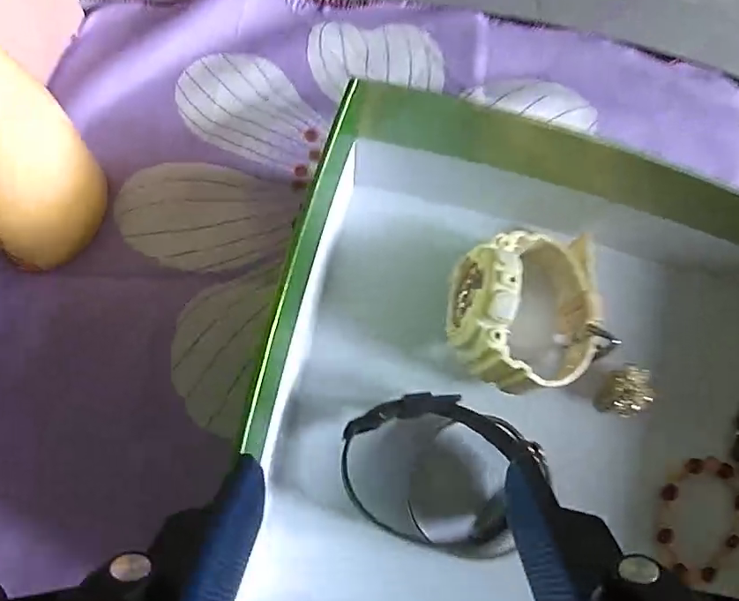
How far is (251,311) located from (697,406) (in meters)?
0.207

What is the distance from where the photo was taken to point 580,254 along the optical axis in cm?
22.2

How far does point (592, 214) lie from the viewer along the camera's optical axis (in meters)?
0.218

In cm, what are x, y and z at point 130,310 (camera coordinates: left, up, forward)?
(10.5, -0.3, 22.3)

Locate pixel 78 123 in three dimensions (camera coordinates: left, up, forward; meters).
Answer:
(0.157, 0.097, 0.254)

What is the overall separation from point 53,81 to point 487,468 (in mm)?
312

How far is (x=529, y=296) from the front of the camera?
230 mm

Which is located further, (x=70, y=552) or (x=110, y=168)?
(x=110, y=168)

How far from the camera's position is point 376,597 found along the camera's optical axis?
0.619 feet

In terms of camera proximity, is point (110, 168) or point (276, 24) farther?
point (276, 24)

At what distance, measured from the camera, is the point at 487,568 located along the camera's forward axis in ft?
0.635

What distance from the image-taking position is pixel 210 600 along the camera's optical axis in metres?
0.075

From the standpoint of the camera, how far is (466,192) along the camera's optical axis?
0.230 metres

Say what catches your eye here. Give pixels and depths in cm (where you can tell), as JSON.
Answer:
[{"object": "black watch", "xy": [436, 482], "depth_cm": 20.4}, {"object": "green box", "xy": [294, 296]}, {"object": "purple floral cloth", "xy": [30, 402], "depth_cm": 20.7}]

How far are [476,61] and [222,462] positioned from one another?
0.240 m

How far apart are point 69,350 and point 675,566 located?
0.940 feet

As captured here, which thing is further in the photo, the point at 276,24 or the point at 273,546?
the point at 276,24

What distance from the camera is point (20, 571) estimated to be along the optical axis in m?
0.181
